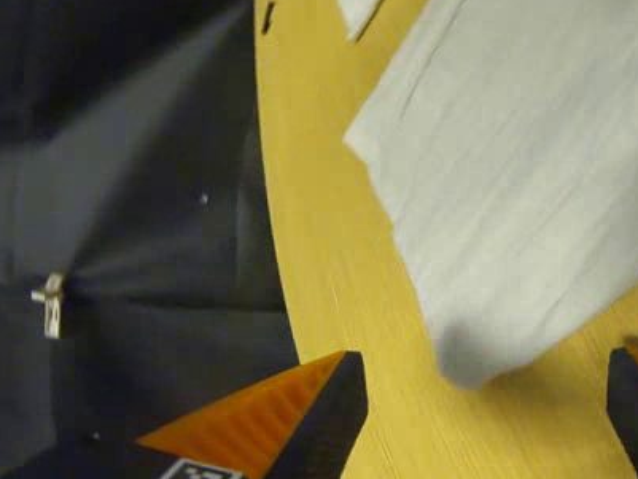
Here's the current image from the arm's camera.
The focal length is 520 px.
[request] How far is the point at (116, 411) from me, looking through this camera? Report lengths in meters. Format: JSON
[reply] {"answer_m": 0.643}
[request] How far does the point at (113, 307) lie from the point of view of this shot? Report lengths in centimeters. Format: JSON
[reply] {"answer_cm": 72.4}
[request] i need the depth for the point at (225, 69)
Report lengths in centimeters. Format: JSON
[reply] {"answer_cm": 67.3}
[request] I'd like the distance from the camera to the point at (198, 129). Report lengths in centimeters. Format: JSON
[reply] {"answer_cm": 70.7}
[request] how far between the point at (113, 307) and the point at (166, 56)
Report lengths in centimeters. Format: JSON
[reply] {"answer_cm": 41.0}
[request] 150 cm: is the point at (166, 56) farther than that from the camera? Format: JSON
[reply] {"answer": false}
